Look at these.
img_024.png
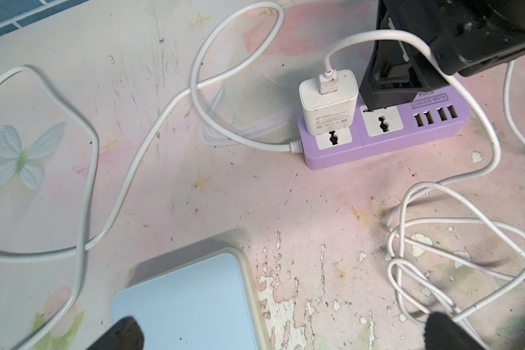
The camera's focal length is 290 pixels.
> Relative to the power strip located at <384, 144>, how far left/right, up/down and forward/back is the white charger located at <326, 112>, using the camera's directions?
Left 61 mm, up 23 mm, back 42 mm
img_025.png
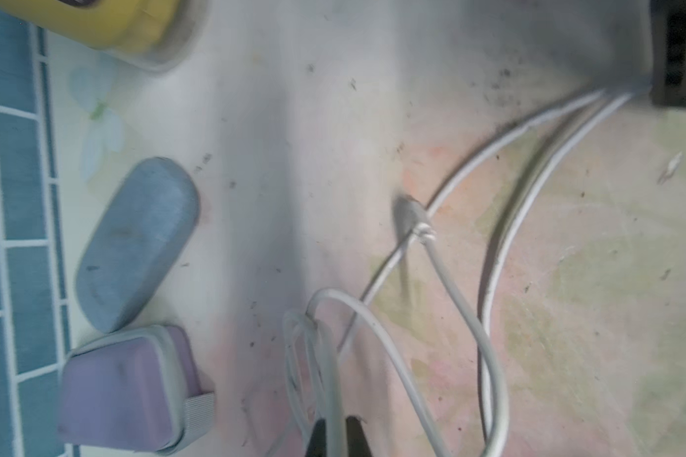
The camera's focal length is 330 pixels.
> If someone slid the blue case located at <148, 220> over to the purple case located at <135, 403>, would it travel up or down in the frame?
Down
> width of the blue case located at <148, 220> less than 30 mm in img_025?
No
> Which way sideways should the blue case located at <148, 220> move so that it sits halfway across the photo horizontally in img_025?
Right
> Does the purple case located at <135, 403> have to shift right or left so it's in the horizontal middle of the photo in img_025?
Right
